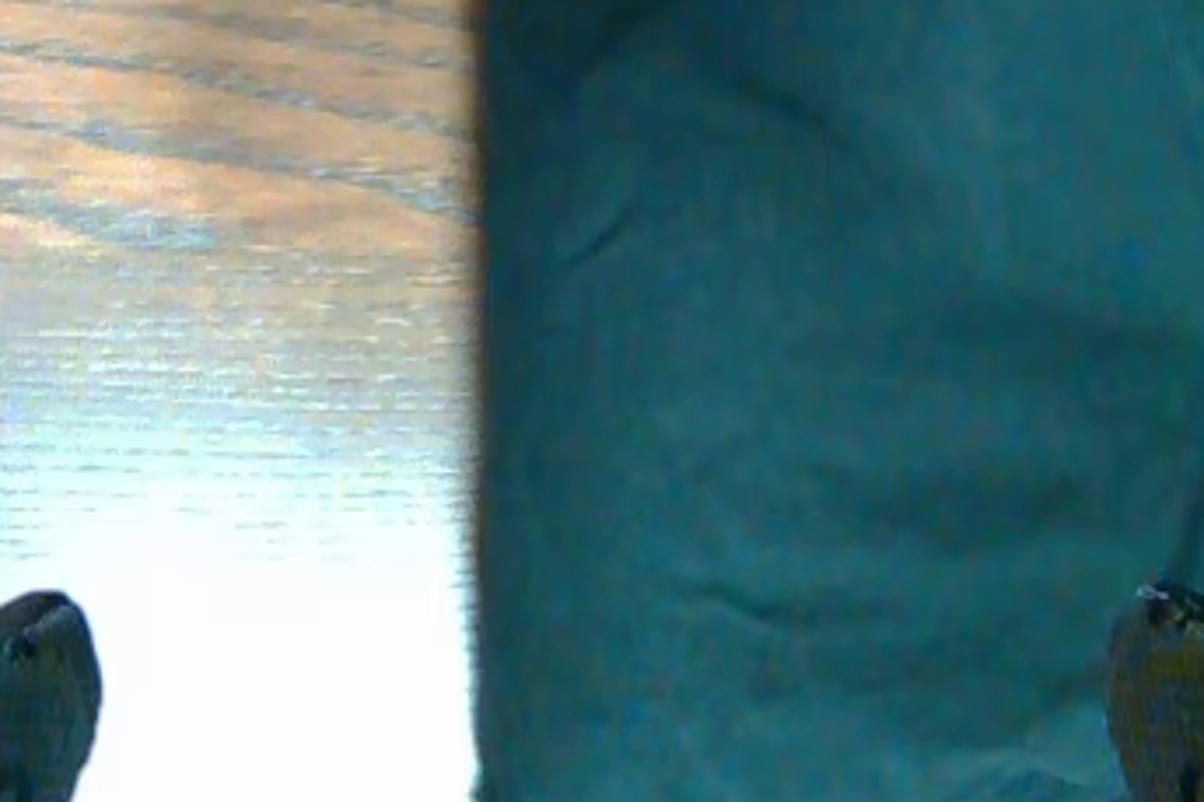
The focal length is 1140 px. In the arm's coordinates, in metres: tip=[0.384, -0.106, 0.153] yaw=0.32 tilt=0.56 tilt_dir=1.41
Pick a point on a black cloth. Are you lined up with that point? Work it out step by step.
Black cloth: at (1062, 5)
Spot straight below the gripper: (400, 420)
Gap right in the image ≈ 0.164 m
Gap up in the image ≈ 0.103 m
Image right, in the arm's axes = (cos(yaw), sin(yaw)) = (cos(0.32), sin(0.32)) = (0.949, 0.315)
Image up, in the arm's axes = (-sin(yaw), cos(yaw)) = (-0.315, 0.949)
Move = gap right × image right + gap up × image up = 0.164 × (0.949, 0.315) + 0.103 × (-0.315, 0.949) = (0.123, 0.149) m
Goal = tip + move = (0.384, -0.106) + (0.123, 0.149) = (0.507, 0.043) m
Distance to move = √(0.123² + 0.149²) = 0.193 m
Lined up (within 0.02 m)? 0.193 ≥ 0.02, so no
